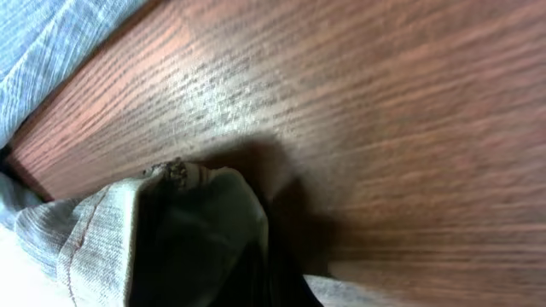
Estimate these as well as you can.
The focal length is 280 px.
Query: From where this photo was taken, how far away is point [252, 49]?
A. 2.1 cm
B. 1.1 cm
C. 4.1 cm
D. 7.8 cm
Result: D
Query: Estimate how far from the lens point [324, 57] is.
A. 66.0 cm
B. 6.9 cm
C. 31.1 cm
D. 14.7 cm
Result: B
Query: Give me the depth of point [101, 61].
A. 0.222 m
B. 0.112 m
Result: B
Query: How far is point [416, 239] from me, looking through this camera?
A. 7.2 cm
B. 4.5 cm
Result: A
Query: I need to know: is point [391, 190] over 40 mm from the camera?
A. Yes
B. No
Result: A
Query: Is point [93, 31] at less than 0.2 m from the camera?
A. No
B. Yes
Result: B
